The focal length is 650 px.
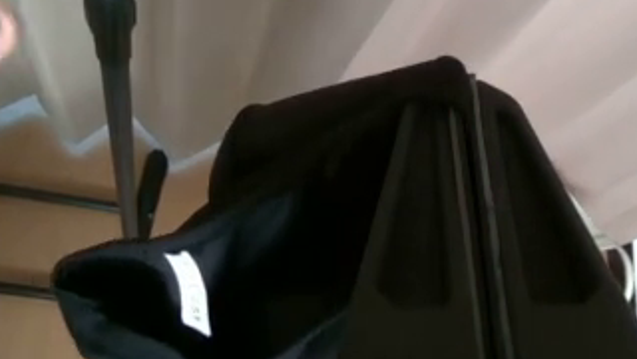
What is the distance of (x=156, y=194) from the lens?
128.0cm

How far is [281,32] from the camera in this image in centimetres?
93.5

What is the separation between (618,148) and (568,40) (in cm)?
32.4

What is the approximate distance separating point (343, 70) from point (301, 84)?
12.0 centimetres

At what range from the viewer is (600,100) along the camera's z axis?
88.5cm

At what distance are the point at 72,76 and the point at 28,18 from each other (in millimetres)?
184

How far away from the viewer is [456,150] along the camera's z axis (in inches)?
4.34

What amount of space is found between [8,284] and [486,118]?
1223mm

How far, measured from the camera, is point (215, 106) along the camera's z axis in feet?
3.744

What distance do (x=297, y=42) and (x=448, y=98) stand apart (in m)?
0.826

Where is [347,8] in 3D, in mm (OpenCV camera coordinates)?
(38, -208, 785)

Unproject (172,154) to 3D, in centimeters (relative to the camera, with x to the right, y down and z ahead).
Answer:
(-26.7, -4.9, 127.4)

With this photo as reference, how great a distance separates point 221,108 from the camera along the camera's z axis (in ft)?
3.812

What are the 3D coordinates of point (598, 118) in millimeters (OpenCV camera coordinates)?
(428, -91, 938)

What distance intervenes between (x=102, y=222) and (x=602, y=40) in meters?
0.927

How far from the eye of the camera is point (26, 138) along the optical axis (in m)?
1.284

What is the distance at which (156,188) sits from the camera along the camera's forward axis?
1283 mm

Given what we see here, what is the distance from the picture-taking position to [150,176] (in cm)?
128.5
